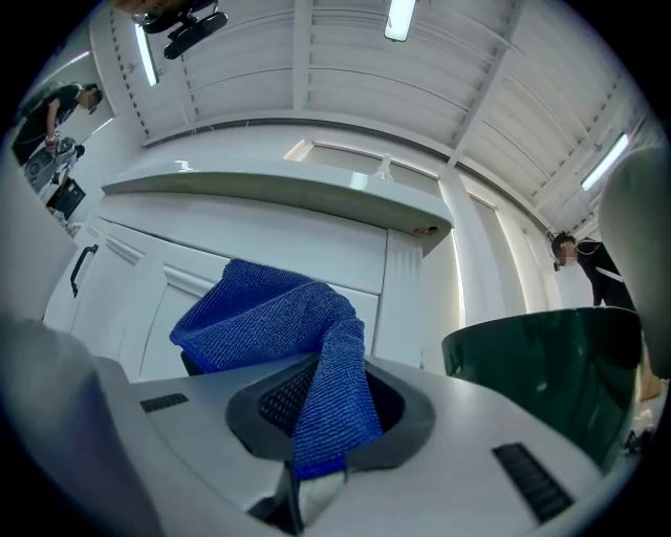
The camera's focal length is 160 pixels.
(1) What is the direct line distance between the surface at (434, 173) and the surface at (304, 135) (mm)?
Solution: 1617 mm.
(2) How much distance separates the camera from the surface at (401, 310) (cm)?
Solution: 15.4 cm.
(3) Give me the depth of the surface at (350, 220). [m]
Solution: 0.202 m.
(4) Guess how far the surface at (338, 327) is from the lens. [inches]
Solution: 4.1 in.
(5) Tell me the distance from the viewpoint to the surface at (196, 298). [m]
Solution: 0.138 m.
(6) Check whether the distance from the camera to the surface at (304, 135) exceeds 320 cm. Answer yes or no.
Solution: No.
